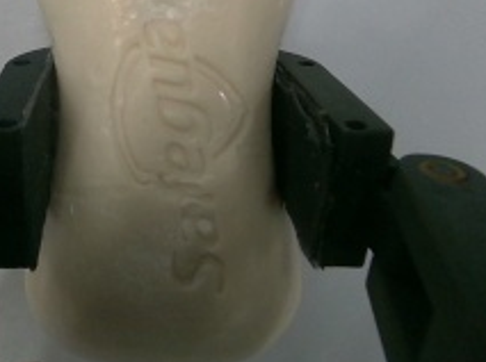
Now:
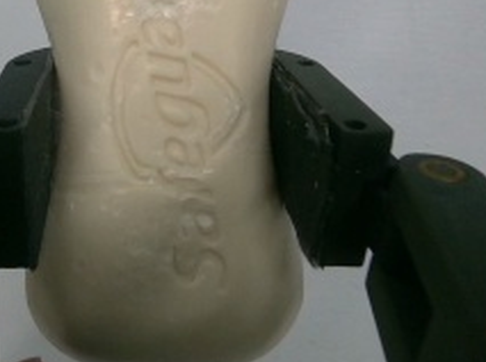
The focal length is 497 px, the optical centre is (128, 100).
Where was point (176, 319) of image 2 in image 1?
moved
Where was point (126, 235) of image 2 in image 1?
moved
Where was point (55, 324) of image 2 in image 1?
on the gripper
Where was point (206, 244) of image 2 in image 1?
moved
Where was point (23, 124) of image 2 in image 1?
on the gripper
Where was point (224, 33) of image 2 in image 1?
moved
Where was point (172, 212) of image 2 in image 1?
moved
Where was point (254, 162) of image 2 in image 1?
moved
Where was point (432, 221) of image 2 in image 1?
on the gripper
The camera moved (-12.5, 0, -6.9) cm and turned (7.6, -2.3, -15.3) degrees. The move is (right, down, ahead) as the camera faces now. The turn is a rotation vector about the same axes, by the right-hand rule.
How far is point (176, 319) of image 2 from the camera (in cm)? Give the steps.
In image 1: it moved, so can't triangulate
Depth ≈ 7.6 cm
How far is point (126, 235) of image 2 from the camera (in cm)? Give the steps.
In image 1: it moved, so can't triangulate
Depth ≈ 7.6 cm
